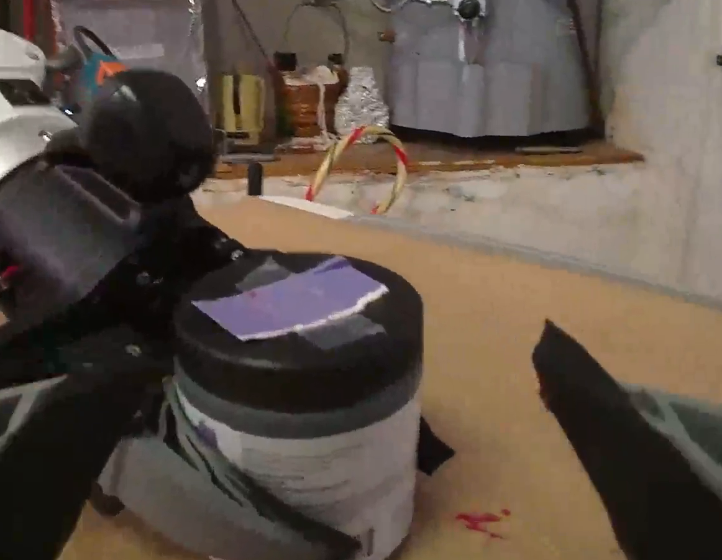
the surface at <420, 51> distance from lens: 156.4 cm.
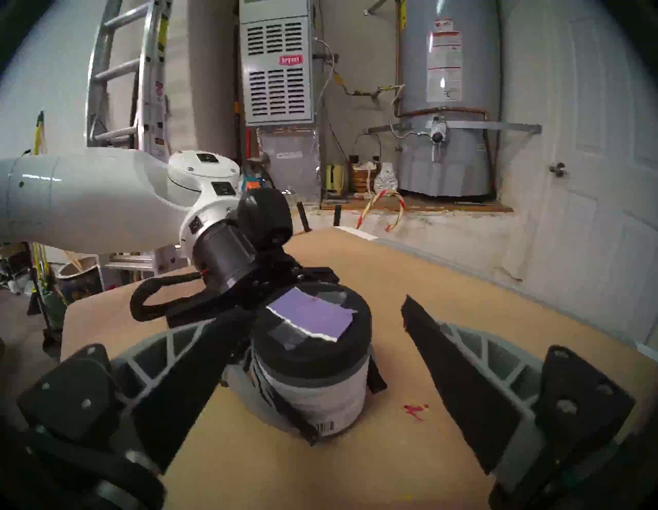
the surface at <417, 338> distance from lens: 10.1 cm.
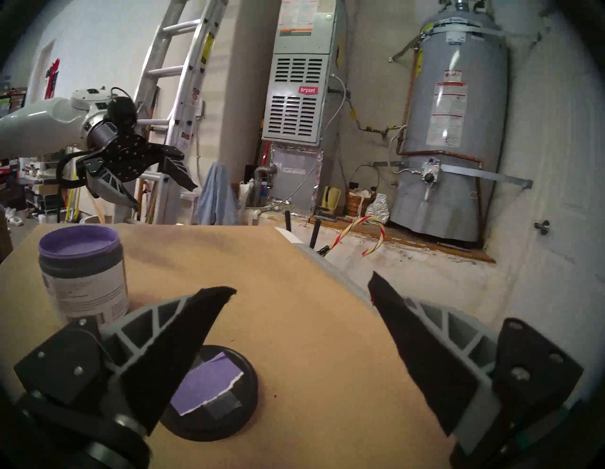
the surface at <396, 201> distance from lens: 152.5 cm.
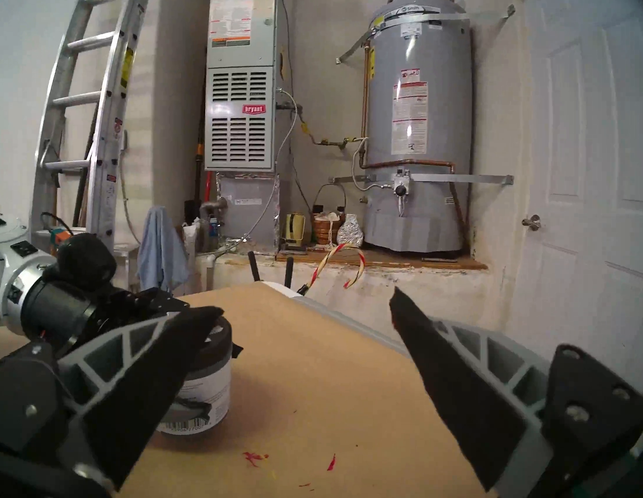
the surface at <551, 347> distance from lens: 104.0 cm.
